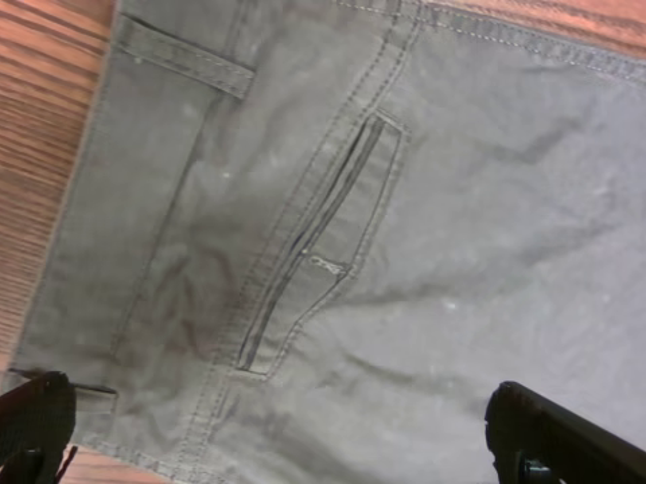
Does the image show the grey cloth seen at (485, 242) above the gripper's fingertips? Yes.
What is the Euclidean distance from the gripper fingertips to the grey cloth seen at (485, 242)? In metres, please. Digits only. 0.17
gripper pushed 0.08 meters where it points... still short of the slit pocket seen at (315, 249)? Yes.
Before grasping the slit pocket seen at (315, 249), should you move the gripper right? Yes.
